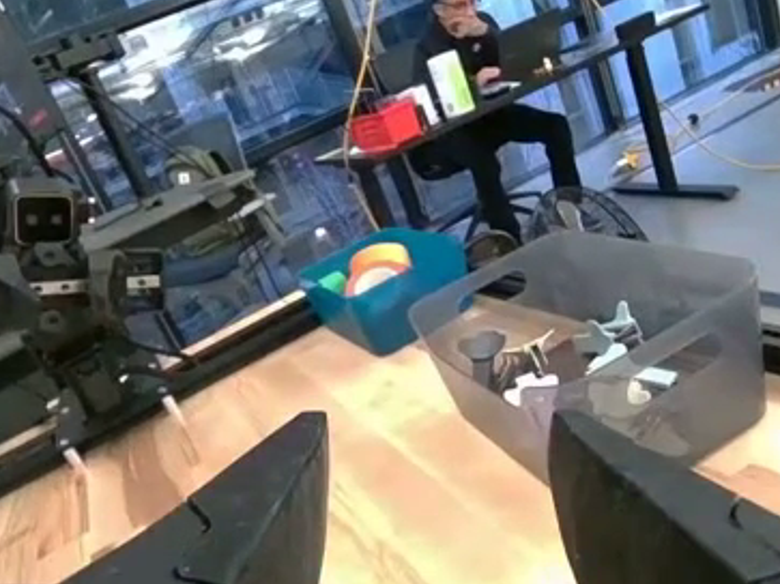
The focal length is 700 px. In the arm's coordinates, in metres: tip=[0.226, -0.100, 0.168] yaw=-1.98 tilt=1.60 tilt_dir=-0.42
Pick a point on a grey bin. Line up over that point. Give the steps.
Grey bin: at (686, 288)
Spot straight below the gripper: below the image
Gap right in the image ~ 0.138 m
Gap up in the image ~ 0.319 m
Image right, in the arm's axes = (cos(yaw), sin(yaw)) = (cos(-1.98), sin(-1.98)) = (-0.398, -0.917)
Image up, in the arm's axes = (-sin(yaw), cos(yaw)) = (0.917, -0.398)
Move = gap right * image right + gap up * image up = 0.138 * (-0.398, -0.917) + 0.319 * (0.917, -0.398) = (0.238, -0.254) m
New position = tip + move = (0.226, -0.100) + (0.238, -0.254) = (0.464, -0.354) m
Length of the move = sqrt(0.238**2 + (-0.254)**2) = 0.348 m
Already lined up (within 0.02 m)? 0.348 >= 0.02, so no
